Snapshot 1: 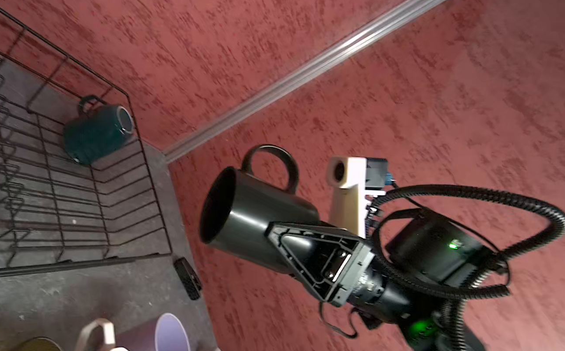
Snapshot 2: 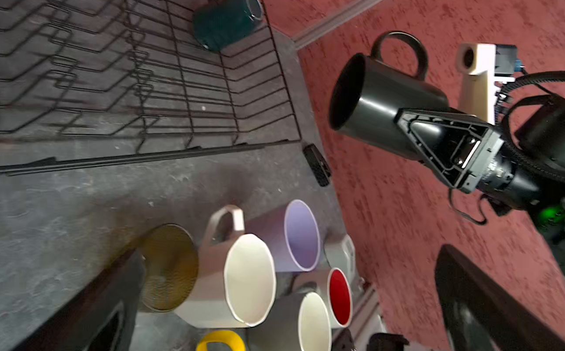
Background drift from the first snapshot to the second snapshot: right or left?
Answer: right
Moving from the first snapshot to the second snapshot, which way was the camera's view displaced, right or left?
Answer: left
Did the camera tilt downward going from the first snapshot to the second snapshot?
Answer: yes
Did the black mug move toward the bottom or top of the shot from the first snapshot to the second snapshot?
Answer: top
